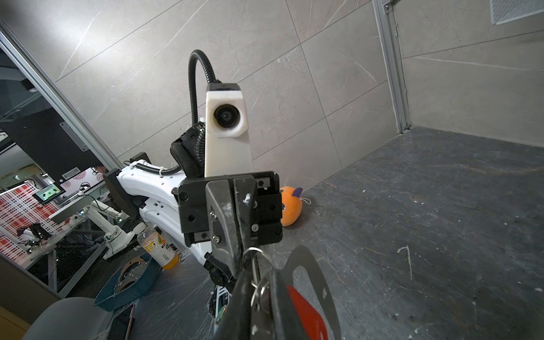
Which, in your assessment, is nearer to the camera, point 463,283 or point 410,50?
point 463,283

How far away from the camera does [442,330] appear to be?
284mm

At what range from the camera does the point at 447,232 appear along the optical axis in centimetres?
38.1

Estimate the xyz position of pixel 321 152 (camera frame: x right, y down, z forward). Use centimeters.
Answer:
(25.2, -6.8, 78.0)

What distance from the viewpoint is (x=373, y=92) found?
734 mm

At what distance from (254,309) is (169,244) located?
0.859m

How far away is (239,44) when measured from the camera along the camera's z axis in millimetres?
617

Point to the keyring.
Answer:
[261,251]

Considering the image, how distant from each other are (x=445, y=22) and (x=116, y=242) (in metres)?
1.681

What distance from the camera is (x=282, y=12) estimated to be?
0.608 metres

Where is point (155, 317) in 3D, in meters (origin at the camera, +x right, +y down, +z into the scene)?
(-0.315, 0.418, 0.577)

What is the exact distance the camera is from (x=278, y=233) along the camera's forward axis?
0.659 ft

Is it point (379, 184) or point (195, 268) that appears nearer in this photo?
point (379, 184)

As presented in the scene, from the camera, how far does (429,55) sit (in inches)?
22.96

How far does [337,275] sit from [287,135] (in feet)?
1.546

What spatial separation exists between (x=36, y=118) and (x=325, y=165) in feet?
3.519

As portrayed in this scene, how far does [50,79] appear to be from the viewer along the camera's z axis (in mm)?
571

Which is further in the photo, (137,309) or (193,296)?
(137,309)

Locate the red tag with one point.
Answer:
[306, 314]
